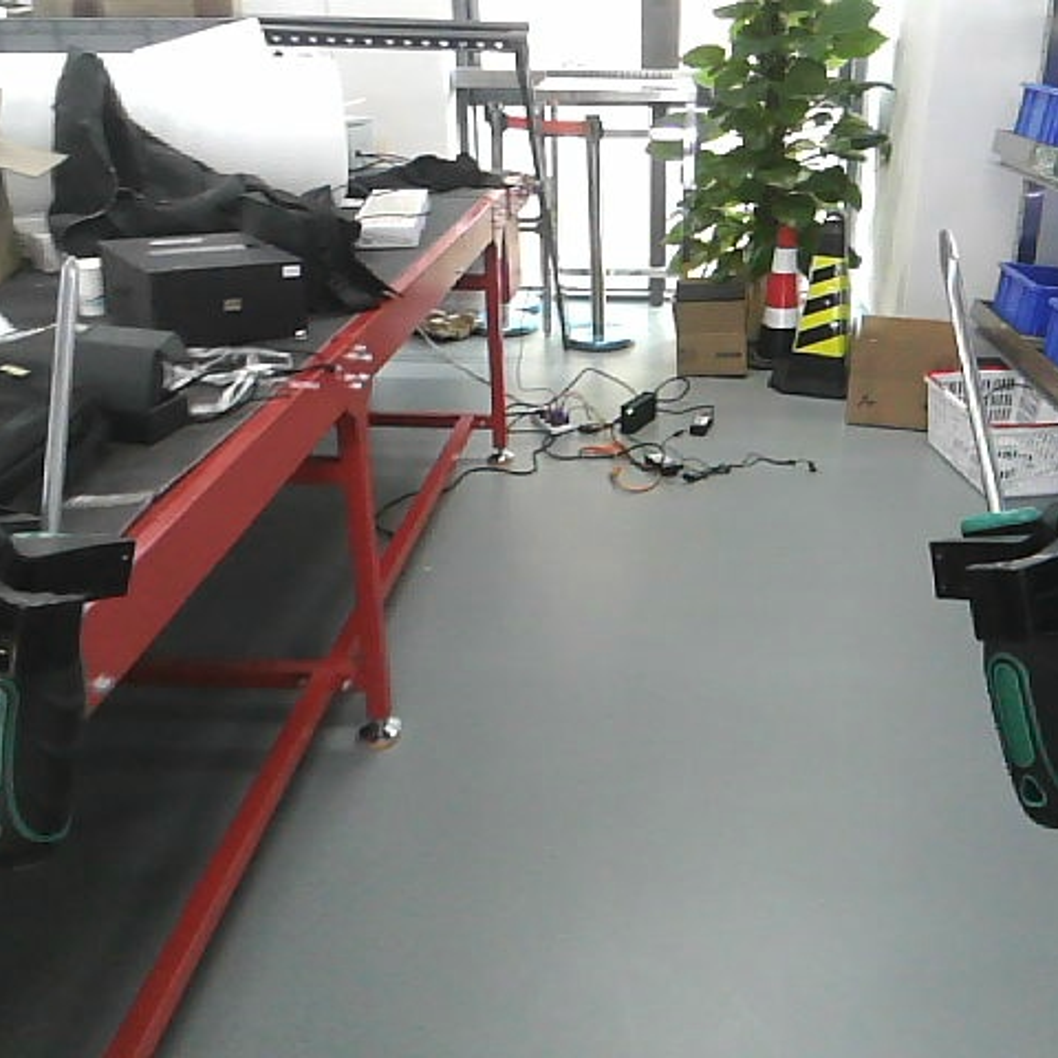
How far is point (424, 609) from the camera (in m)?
2.450
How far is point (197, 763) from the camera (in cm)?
207.3
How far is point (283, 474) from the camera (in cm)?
144.7
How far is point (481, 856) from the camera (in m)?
1.799
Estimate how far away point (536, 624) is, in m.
2.450
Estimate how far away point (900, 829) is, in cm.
190.8
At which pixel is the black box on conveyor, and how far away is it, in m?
(212, 287), 1.648 m
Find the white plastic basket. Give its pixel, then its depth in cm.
(1037, 448), 311.4 cm
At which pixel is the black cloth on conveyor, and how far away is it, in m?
(117, 166), 2.194 m
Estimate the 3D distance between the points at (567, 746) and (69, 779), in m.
1.755
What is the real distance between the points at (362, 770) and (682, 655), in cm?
70.3
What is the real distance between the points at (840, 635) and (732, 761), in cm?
50.9
